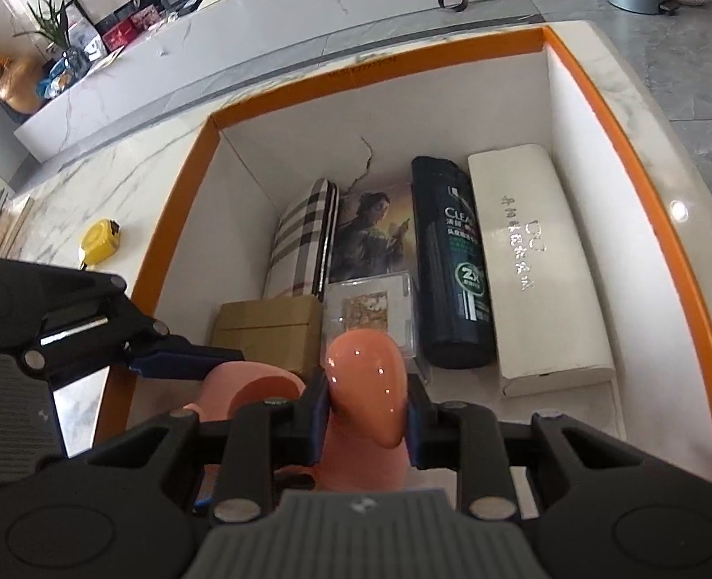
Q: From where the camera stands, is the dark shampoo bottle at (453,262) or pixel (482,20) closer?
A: the dark shampoo bottle at (453,262)
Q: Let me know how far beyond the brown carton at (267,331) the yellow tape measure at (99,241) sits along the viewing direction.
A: 20.1 cm
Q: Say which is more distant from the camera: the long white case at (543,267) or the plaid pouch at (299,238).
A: the plaid pouch
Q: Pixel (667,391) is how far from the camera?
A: 12.5 cm
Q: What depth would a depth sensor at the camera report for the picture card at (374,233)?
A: 27.4 cm
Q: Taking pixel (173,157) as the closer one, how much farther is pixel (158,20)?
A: 116.1 cm
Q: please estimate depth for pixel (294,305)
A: 22.2 cm
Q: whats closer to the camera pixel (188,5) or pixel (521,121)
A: pixel (521,121)
